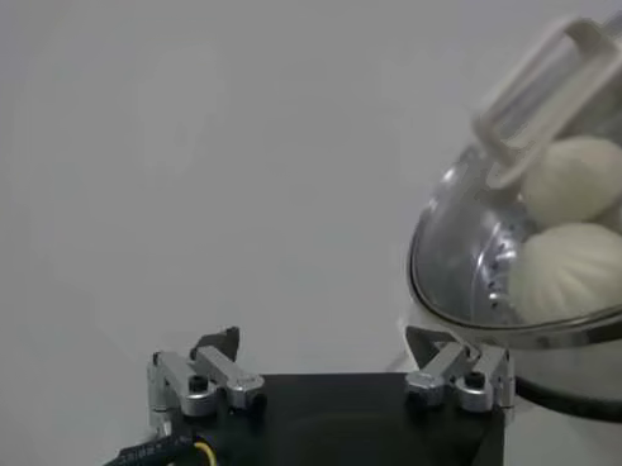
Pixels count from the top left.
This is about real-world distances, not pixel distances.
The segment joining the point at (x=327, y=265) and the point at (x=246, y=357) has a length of 195 millimeters.
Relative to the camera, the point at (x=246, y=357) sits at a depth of 647 millimeters.
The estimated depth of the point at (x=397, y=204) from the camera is 602 millimeters.
